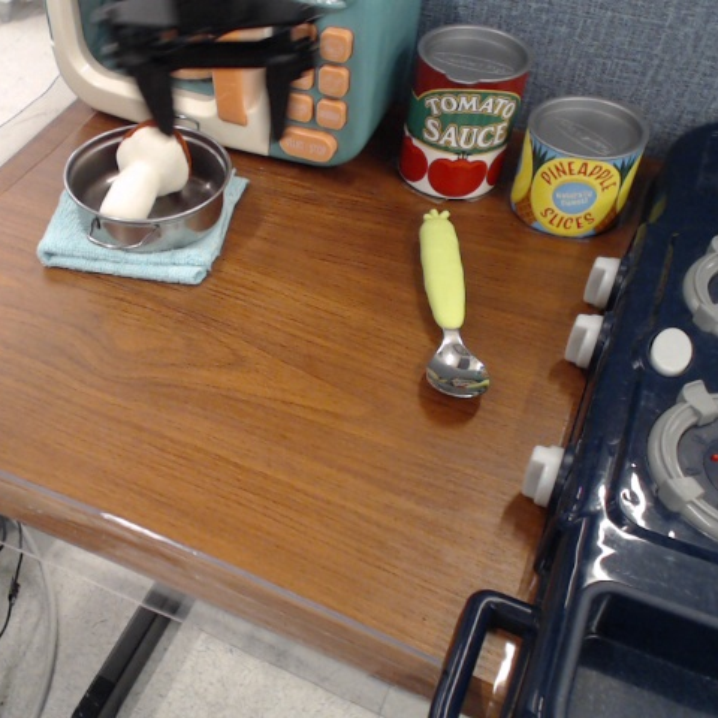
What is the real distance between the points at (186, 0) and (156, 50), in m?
0.039
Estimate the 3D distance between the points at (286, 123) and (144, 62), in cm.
7.5
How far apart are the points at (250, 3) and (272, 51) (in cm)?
2.4
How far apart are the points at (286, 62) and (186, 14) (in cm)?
5.0
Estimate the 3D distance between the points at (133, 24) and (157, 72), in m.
0.024
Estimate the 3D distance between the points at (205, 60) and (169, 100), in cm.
3.3
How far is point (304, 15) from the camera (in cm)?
41.2
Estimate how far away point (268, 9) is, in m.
0.417
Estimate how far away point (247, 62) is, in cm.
43.4
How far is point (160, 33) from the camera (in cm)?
44.4
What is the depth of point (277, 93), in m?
0.435
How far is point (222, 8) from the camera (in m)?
0.405
